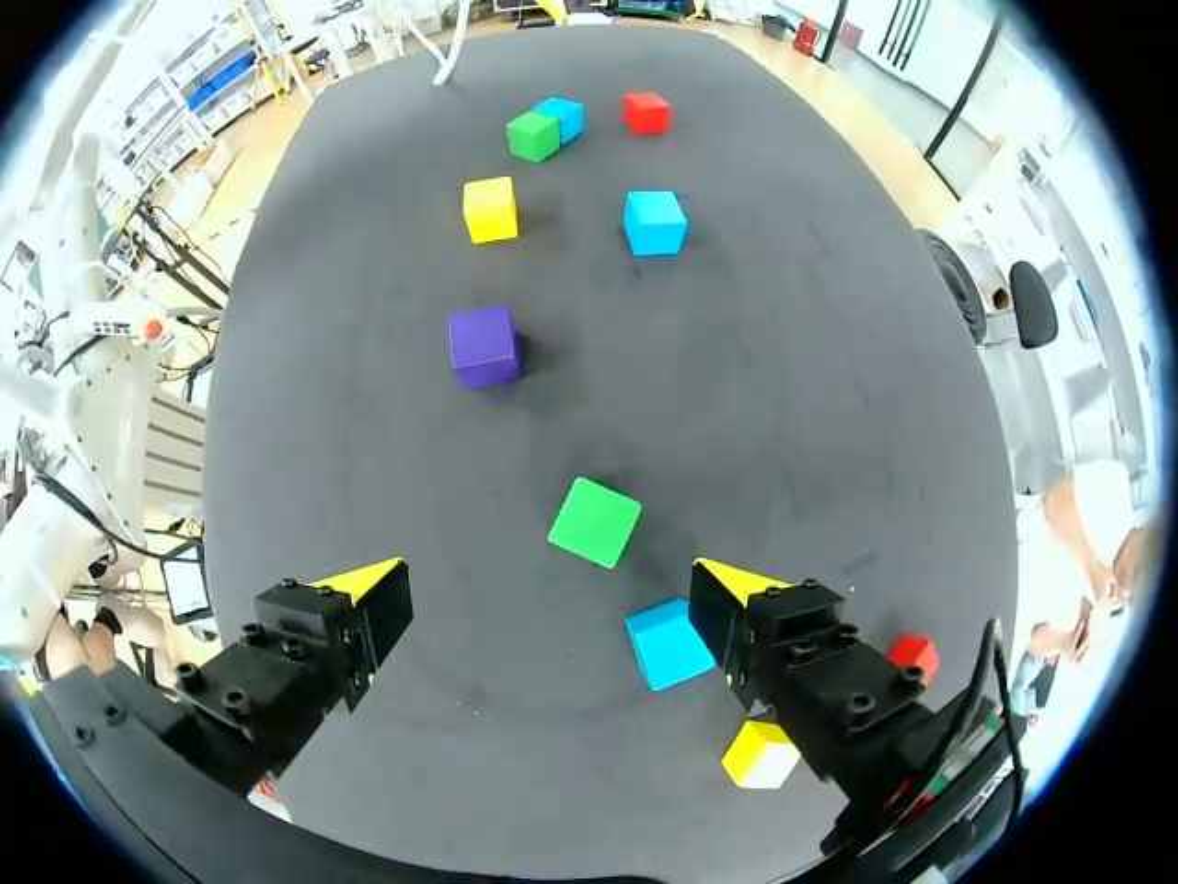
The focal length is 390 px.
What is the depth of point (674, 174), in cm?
24.7
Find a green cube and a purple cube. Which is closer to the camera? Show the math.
Green cube: at (595, 523), depth: about 15.4 cm
Purple cube: at (485, 354), depth: about 17.6 cm
Compare the depths: 15.4 < 17.6
Closer: green cube
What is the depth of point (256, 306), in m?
0.230
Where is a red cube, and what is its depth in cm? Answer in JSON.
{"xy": [648, 111], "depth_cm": 23.9}
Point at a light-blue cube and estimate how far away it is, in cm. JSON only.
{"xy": [656, 221], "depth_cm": 19.7}
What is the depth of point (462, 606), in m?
0.174
